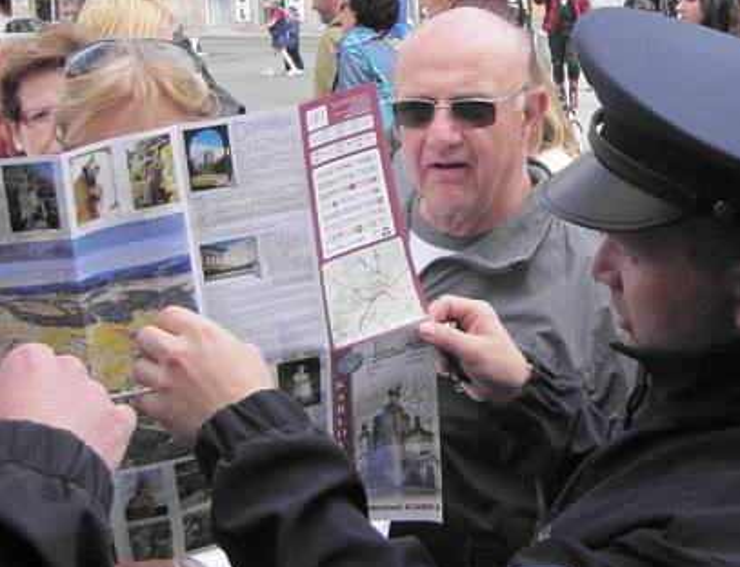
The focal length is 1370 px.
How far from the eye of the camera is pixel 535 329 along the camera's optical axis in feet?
8.05

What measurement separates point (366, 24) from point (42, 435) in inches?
246

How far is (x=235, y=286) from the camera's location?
5.62 feet

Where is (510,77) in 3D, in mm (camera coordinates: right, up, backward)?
(277, 409, -2699)

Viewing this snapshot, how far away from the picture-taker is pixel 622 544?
145 centimetres

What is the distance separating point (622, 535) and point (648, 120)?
17.9 inches

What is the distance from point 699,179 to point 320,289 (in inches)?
20.3

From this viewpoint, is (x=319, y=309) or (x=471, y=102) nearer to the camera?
(x=319, y=309)

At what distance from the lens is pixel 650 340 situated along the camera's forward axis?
1609 millimetres

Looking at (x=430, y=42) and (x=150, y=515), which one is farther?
(x=430, y=42)

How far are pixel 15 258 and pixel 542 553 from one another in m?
0.71

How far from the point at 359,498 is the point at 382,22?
6.08 metres

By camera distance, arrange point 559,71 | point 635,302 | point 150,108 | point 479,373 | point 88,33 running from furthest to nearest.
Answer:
1. point 559,71
2. point 88,33
3. point 150,108
4. point 479,373
5. point 635,302

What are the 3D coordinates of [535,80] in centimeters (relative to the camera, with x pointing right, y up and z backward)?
(35, 42, -285)

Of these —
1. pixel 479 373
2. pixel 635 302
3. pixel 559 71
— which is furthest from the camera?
pixel 559 71

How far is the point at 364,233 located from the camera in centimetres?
179

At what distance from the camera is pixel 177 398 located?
1.60 meters

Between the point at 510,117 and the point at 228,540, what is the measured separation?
1.40m

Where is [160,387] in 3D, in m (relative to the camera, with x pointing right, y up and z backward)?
(-0.24, -0.12, -1.60)

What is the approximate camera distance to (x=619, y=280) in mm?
1649

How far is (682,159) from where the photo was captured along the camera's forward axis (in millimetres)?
1504

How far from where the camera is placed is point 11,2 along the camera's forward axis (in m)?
51.3

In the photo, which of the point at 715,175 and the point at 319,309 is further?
the point at 319,309
